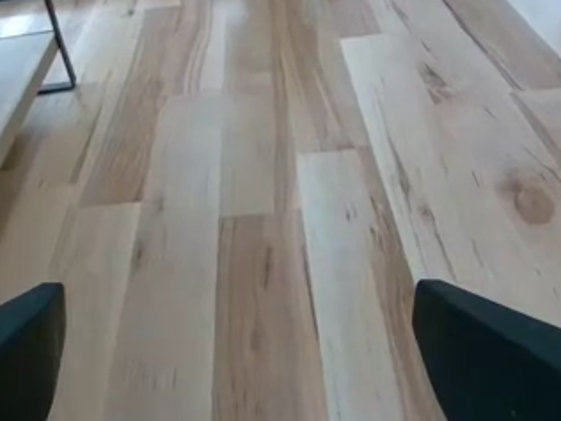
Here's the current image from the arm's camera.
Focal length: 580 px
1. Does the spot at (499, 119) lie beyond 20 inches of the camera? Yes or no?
No.
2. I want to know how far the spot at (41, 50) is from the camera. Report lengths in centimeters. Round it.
I'd say 38 centimeters.
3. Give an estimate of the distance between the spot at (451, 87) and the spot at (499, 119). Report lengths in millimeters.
~44 millimeters
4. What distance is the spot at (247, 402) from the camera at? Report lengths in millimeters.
It's about 223 millimeters away.
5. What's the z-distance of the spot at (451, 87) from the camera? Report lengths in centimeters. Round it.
I'd say 39 centimeters.
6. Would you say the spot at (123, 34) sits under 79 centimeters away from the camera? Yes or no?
Yes.
